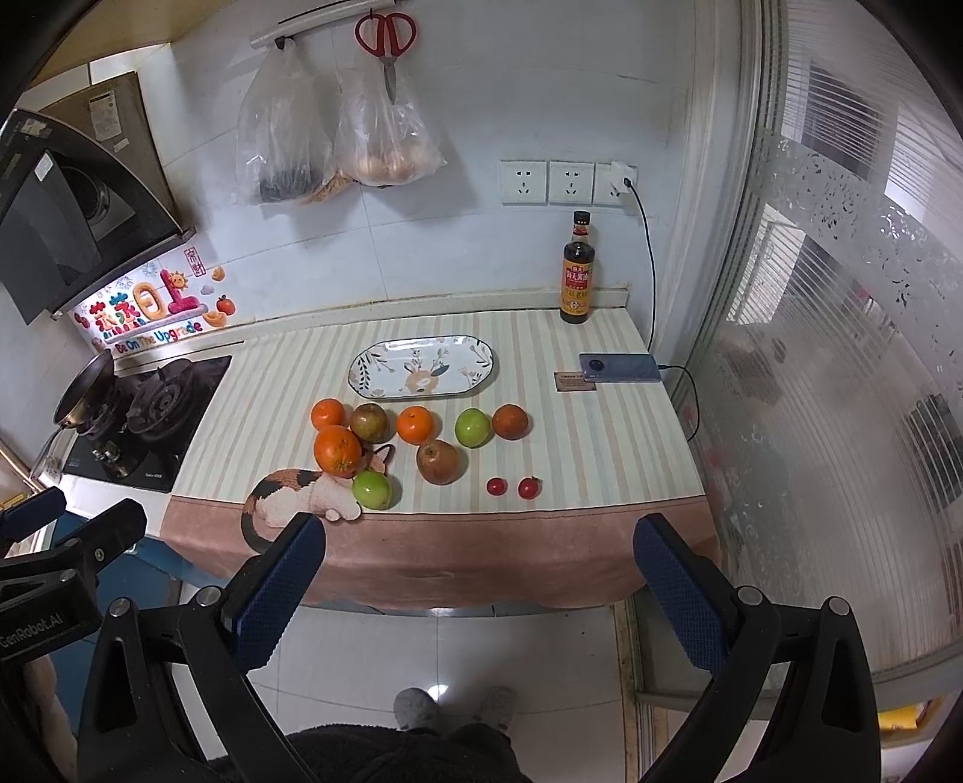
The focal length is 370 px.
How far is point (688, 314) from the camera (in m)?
0.65
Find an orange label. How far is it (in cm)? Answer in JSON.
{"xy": [576, 276], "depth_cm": 68.5}
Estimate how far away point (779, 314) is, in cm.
42.9
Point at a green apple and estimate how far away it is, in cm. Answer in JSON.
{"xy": [473, 427], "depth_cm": 56.2}
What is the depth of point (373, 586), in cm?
51.4
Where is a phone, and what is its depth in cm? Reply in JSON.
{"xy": [603, 368], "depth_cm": 67.5}
